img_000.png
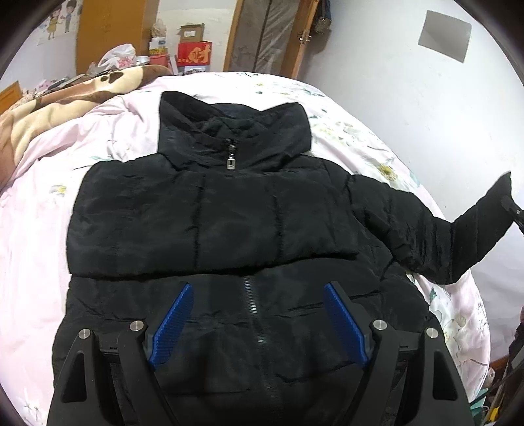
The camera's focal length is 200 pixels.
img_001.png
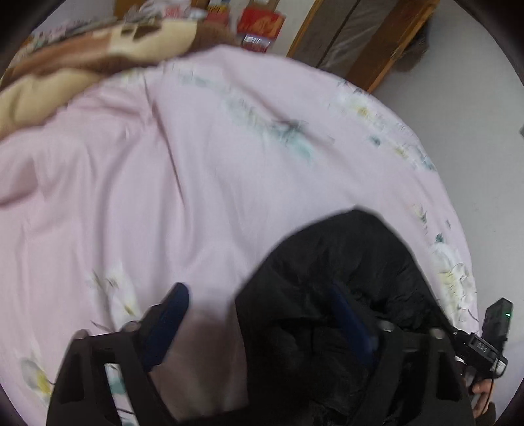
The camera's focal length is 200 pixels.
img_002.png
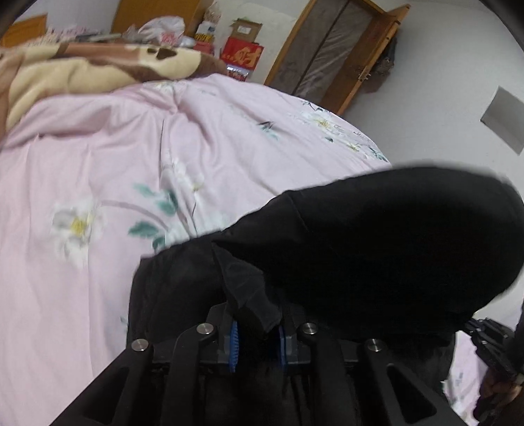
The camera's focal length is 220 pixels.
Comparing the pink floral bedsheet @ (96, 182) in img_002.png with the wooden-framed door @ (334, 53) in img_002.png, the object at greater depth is the wooden-framed door.
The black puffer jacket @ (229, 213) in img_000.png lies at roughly 23.0 centimeters from the camera.
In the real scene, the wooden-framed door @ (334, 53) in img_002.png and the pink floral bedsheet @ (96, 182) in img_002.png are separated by 298.7 centimeters, point to point.
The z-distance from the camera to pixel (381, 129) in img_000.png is 112.7 centimeters.
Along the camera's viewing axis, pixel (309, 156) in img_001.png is 27.9 centimeters out.
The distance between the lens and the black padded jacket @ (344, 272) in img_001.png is 17.9 centimeters.
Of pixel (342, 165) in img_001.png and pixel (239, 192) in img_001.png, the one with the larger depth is pixel (342, 165) in img_001.png.
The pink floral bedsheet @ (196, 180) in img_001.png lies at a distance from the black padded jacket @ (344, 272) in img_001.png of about 17.3 centimeters.
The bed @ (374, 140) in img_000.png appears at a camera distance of 48.2 centimeters.
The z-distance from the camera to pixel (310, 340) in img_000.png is 17.0 centimeters.
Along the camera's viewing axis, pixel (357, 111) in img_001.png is 48.3 centimeters out.
